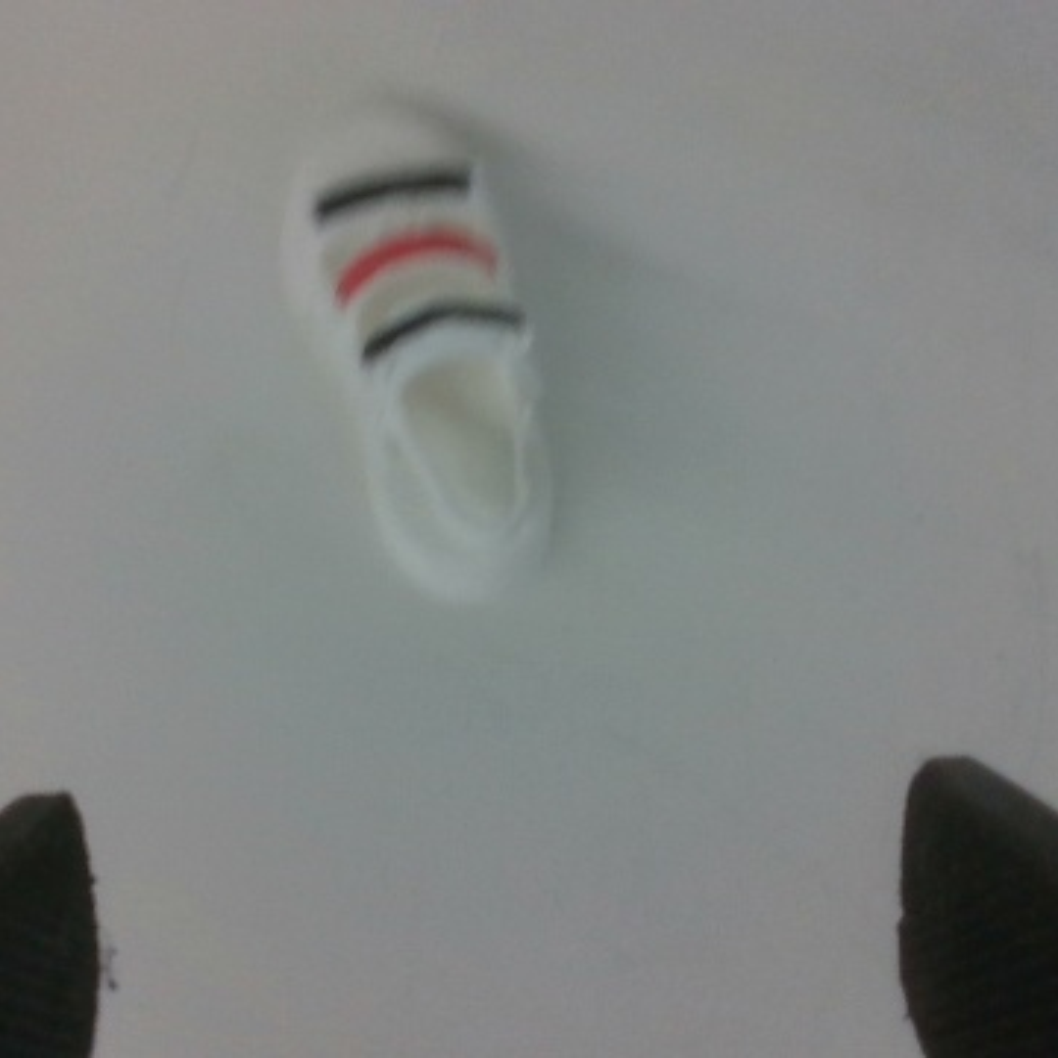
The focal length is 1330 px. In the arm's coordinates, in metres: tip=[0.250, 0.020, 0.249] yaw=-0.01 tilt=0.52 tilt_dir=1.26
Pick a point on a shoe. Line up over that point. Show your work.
Shoe: pixel (424, 354)
Going straight down, the gripper lands at: (345, 763)
Offset right in the picture ≈ 0.016 m
Offset up in the picture ≈ 0.095 m
Picture right, in the arm's axes = (cos(yaw), sin(yaw)) = (cos(-0.01), sin(-0.01)) = (1.000, -0.010)
Picture up, in the arm's axes = (-sin(yaw), cos(yaw)) = (0.010, 1.000)
Move = offset right × picture right + offset up × picture up = 0.016 × (1.000, -0.010) + 0.095 × (0.010, 1.000) = (0.017, 0.095) m
Target = tip + move = (0.250, 0.020) + (0.017, 0.095) = (0.267, 0.115) m
Length of the move = √(0.017² + 0.095²) = 0.097 m
Lined up to begin with (within 0.02 m)? 0.097 ≥ 0.02, so no
